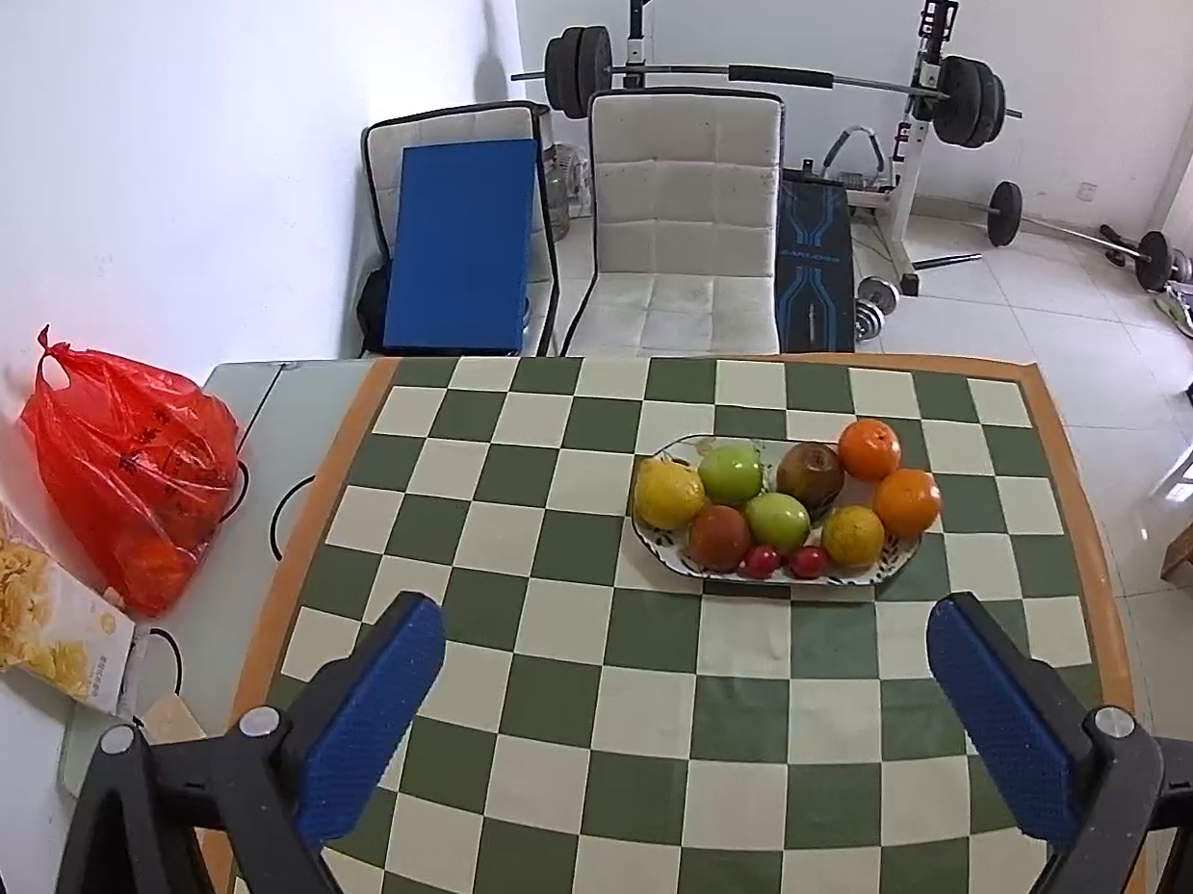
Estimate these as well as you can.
- width of the reddish fruit at 719,536 in scene: 2in
- distance from camera to the reddish fruit at 719,536: 19in
- more distant: the dark brown fruit at 811,473 or the white chair: the white chair
- which farther the patterned oval plate vs the green-and-white checked tablecloth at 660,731: the patterned oval plate
